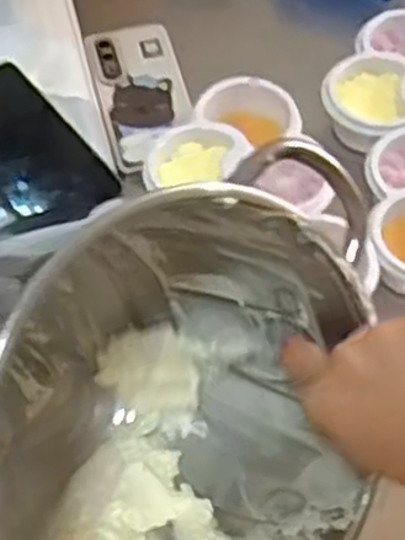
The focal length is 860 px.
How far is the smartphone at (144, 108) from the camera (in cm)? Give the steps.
Edges: (100, 33), (139, 172)
Physical size parallel to the image plane ≈ 12.5 cm
Size in the image = √((139 - 100)² + (172 - 33)²) = 144 px
Depth = focal length · physical size / size in the image = 860 · 12.5 / 144 = 74.7 cm
